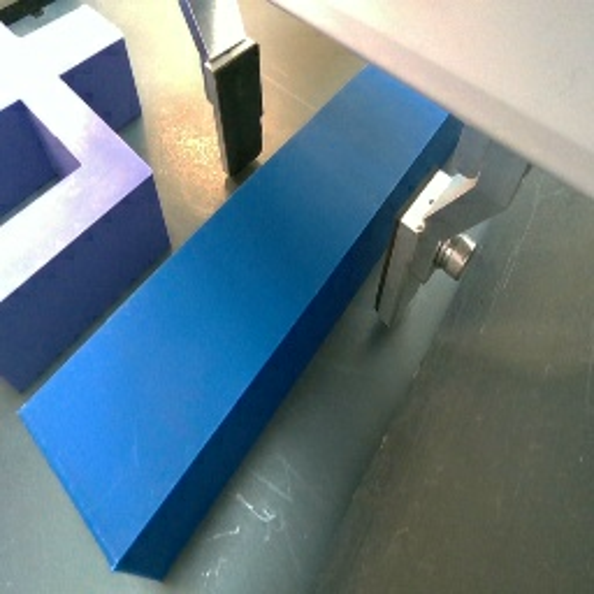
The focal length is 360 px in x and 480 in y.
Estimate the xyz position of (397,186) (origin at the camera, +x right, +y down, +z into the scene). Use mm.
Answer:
(36, -28, 121)

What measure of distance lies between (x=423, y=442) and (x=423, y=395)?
0.045ft

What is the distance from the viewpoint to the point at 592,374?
83 millimetres

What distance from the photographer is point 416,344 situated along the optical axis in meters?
0.135

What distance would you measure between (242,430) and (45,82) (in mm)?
134

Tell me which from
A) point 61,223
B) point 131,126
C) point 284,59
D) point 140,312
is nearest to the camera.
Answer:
point 140,312

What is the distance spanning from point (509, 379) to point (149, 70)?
0.675 ft

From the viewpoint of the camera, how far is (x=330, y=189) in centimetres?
11.7

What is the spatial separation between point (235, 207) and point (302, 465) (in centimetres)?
6.5

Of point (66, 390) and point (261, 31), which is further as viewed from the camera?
point (261, 31)

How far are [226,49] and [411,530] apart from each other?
147mm

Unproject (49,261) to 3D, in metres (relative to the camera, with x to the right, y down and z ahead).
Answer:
(-0.073, -0.008, 0.109)

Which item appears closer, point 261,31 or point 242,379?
point 242,379

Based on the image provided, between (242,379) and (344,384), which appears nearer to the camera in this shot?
(242,379)

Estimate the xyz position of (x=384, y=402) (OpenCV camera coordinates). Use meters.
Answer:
(0.032, 0.028, 0.125)

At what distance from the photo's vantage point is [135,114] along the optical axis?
0.601 ft

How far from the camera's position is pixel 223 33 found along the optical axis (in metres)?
0.149

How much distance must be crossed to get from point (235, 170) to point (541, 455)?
13.9cm

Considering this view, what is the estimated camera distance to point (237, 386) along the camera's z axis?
3.44 inches

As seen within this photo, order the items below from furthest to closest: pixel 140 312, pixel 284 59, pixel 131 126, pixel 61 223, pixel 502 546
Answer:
pixel 284 59 > pixel 131 126 > pixel 61 223 > pixel 140 312 > pixel 502 546

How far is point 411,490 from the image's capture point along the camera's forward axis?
0.306 ft

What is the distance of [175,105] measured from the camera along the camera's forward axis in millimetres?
189

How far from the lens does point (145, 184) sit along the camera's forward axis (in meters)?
0.126
